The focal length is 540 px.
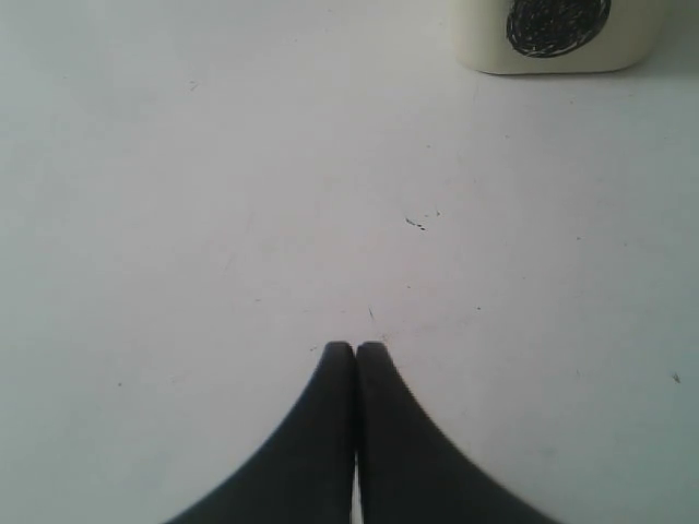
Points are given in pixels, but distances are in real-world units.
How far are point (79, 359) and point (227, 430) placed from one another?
0.093 meters

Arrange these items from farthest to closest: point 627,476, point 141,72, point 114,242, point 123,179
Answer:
point 141,72 > point 123,179 > point 114,242 > point 627,476

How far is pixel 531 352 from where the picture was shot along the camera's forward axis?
0.256 m

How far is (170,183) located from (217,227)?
2.47 inches

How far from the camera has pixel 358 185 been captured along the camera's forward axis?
1.163ft

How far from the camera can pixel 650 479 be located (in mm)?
211

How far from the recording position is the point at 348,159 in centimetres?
37.4

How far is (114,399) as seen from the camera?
10.19 inches

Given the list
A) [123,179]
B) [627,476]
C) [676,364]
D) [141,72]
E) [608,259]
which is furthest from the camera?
[141,72]

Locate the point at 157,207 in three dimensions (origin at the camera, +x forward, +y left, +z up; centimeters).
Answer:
(35.7, 12.5, 2.0)

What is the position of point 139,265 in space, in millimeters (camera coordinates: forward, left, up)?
(320, 123, -17)

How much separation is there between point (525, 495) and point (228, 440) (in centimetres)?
12.5

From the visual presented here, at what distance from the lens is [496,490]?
2.60 inches

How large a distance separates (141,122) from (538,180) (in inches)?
12.07

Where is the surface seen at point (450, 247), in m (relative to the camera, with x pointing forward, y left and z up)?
(0.308, -0.059, -0.005)

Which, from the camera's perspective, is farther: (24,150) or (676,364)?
(24,150)

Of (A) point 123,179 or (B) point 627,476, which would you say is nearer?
(B) point 627,476

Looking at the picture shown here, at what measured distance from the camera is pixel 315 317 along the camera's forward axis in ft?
0.923

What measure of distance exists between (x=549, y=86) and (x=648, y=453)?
283 mm

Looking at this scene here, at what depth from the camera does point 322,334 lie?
273 millimetres

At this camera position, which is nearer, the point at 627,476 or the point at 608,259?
the point at 627,476

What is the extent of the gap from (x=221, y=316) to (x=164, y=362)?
0.036 m

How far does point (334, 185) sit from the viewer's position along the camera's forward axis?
357 millimetres
